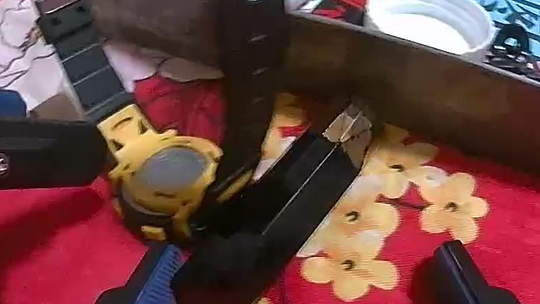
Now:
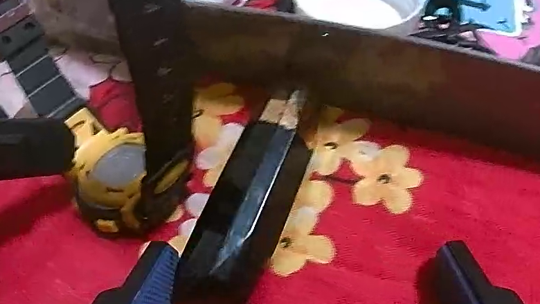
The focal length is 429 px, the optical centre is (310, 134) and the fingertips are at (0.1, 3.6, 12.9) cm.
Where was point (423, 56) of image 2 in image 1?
[490, 84]
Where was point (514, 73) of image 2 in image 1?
out of view
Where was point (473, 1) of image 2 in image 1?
[533, 32]
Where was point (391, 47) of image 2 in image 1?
[461, 72]
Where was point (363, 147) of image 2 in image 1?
[431, 173]
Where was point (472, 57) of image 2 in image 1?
out of view
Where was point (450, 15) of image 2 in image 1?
[518, 46]
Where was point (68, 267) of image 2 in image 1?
[100, 274]
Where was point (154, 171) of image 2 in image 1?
[221, 180]
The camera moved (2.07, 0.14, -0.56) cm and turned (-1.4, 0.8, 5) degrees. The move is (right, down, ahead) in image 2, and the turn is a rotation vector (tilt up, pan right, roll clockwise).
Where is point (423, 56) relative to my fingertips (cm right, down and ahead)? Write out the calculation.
Match in image 1: (490, 84)
Lens distortion: too large to triangulate
Depth by eye ≈ 12.3 cm
Right of the camera = (x - centre x) · depth / focal length = (423 - 310) · 12.3 / 429 = 3.2 cm
Down from the camera = (y - centre y) · depth / focal length = (56 - 134) · 12.3 / 429 = -2.2 cm
From the fingertips = (right, down, depth) - fingertips = (3.2, -2.2, 12.3) - (0.1, 3.6, 12.9) = (3.1, -5.8, -0.6) cm
Between the fingers? no
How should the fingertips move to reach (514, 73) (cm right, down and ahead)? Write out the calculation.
Match in image 1: out of view, so can't triangulate
Depth by eye ≈ 11.4 cm
Right of the camera ≈ 5.9 cm
Down from the camera ≈ -1.8 cm
From the fingertips = (right, down, depth) - fingertips = (5.9, -1.8, 11.4) - (0.1, 3.6, 12.9) = (5.8, -5.4, -1.5) cm
Between the fingers? no
